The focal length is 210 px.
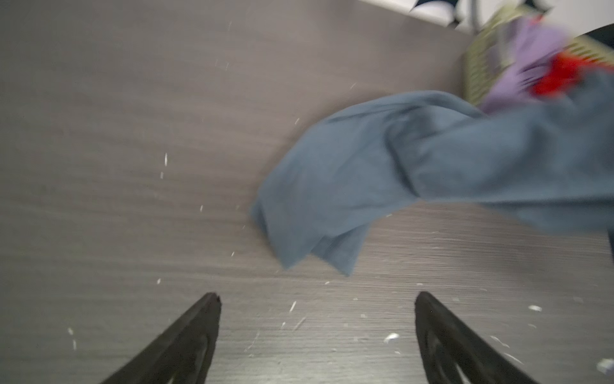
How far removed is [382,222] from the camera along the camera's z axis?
0.270 meters

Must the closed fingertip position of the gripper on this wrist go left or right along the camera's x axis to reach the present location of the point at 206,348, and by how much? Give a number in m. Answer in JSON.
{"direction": "left", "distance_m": 0.042}

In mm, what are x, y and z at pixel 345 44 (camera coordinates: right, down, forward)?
(52, -216, 356)

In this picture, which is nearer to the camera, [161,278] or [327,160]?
[161,278]

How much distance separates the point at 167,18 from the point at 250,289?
0.350 meters

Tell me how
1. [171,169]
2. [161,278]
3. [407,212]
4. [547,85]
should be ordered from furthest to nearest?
1. [547,85]
2. [407,212]
3. [171,169]
4. [161,278]

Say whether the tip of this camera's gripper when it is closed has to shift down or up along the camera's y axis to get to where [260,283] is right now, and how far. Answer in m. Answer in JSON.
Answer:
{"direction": "down", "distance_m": 0.044}

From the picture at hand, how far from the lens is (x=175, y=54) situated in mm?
280

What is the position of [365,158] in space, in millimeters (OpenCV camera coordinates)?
(69, -32, 285)

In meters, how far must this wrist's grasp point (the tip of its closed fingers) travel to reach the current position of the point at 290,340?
0.150

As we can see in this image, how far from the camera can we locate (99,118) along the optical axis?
0.770 feet

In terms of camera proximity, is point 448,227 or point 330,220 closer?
point 330,220

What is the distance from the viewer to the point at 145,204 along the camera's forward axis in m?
0.219

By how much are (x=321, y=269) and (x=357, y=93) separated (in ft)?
0.796

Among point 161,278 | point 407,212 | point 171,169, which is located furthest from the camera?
point 407,212

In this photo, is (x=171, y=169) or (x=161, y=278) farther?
(x=171, y=169)

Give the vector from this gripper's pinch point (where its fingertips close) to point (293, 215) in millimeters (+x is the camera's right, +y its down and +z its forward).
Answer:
(-22, -18, 148)

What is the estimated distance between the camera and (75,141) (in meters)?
0.223

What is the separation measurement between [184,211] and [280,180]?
10.6cm

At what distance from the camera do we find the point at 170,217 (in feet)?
0.722

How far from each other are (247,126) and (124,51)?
0.175 meters

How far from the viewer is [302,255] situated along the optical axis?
0.236 meters

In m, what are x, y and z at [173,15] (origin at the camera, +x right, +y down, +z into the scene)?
(-0.197, -0.220, 0.299)

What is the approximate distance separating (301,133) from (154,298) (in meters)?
0.224

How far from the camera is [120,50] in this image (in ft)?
0.870

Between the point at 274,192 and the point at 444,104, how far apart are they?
0.250m

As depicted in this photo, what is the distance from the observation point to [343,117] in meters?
0.289
